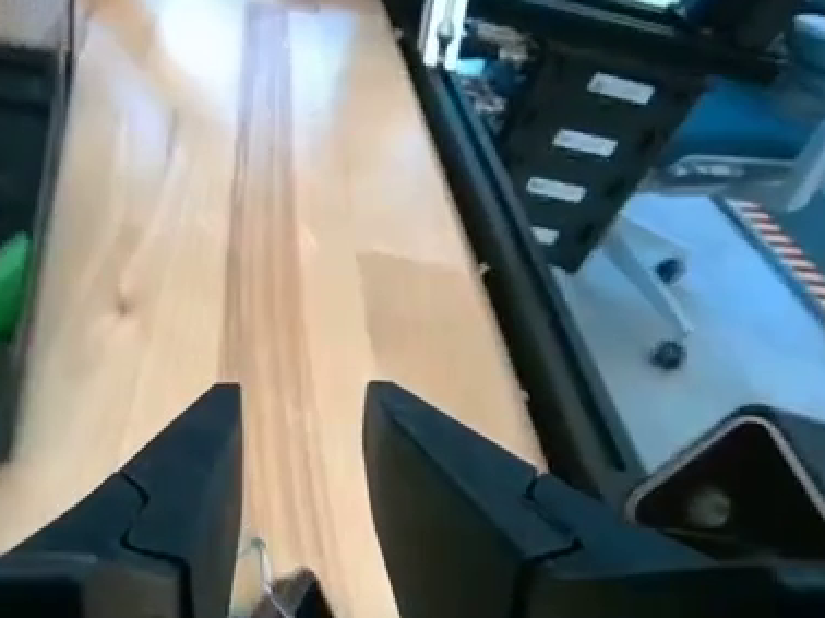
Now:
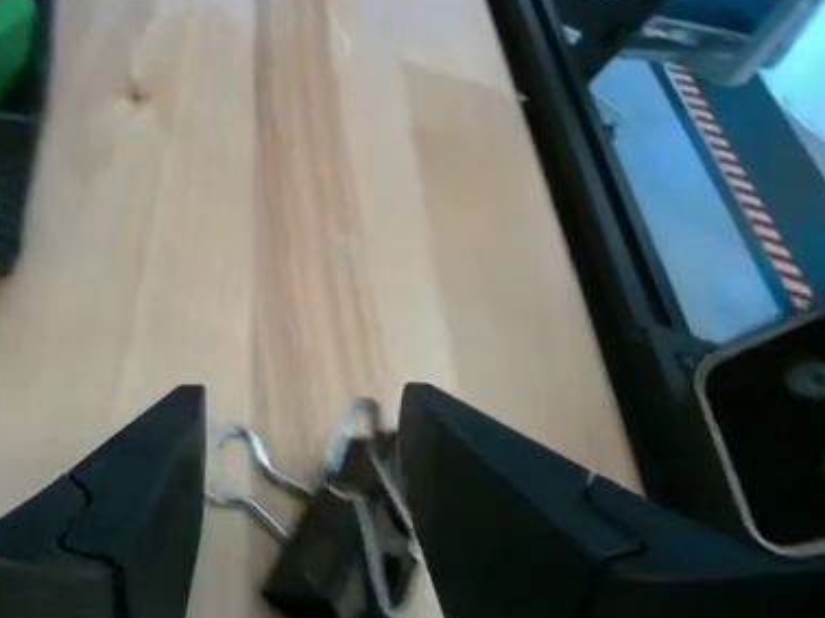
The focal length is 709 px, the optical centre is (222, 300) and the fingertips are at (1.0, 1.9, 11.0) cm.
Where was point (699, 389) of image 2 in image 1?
[630, 515]
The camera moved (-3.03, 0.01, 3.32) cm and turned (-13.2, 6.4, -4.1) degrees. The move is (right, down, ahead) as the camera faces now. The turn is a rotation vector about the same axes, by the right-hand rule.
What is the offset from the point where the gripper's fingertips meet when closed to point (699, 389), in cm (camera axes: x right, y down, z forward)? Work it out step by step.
Match in image 1: (630, 515)
Lens distortion: small
Without the rotation = (630, 515) rotated by (13.2, -6.4, 4.1) degrees = (507, 362)
Parallax in x = 507 - 699 = -192 px
Pixels from centre = 507 - 222 = 285 px
Depth = (focal length × move right - pixels from centre × move ahead) / parallax = (709 × (-3.03) - 285 × 3.32) / (-192) = (-2148.27 - 946.2) / (-192) = -3094.47 / (-192) = 16.1 cm
Right of the camera ≈ 11.0 cm
Down from the camera ≈ 2.1 cm
From the fingertips = (right, down, depth) - fingertips = (11.0, 2.1, 16.1) - (1.0, 1.9, 11.0) = (10.0, 0.2, 5.1) cm
Would the fingertips close on that exact spot? no
